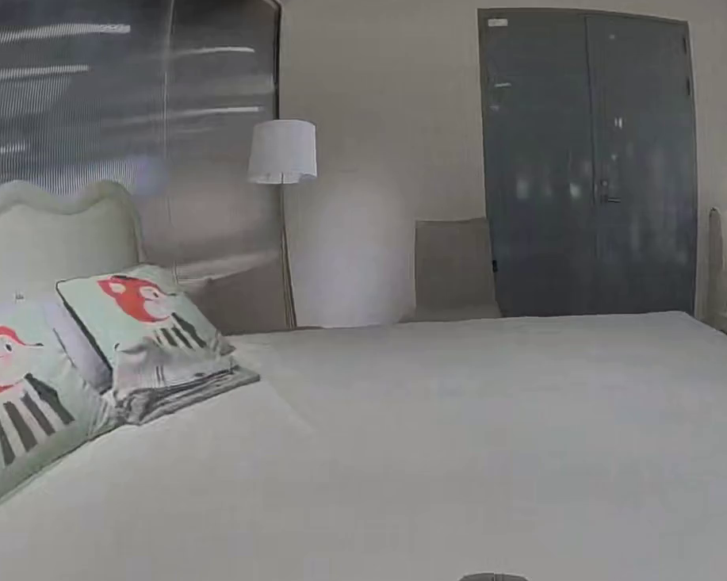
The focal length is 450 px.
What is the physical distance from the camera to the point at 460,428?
623mm

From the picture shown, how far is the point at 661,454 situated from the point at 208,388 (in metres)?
0.89

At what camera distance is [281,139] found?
2271 mm

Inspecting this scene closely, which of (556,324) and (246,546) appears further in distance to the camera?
(556,324)

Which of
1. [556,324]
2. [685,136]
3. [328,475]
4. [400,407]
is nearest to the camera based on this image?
[328,475]

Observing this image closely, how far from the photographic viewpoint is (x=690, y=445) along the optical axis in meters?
0.45

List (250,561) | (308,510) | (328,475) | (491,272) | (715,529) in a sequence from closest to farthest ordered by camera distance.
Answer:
(715,529)
(250,561)
(308,510)
(328,475)
(491,272)

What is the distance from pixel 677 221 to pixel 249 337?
2655mm

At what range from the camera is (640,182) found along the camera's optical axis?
2.51 meters

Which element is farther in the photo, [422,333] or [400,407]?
[422,333]

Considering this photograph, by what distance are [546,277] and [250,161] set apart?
192.0cm

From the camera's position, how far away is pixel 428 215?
2.91 metres

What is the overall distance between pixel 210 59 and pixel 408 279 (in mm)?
1841

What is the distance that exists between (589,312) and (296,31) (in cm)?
287.8

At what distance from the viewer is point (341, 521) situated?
0.44 metres

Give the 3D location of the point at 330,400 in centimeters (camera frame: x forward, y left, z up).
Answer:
(82.1, 6.6, -19.8)

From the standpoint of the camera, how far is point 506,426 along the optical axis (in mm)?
604

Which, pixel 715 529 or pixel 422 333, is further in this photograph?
pixel 422 333

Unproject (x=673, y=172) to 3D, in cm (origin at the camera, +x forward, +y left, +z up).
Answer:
(242.8, -193.4, 88.3)

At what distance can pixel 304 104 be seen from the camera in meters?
3.04

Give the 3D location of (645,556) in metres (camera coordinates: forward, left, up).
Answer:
(0.286, -0.236, -0.230)

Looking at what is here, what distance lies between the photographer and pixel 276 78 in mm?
3064

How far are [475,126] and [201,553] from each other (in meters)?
2.82
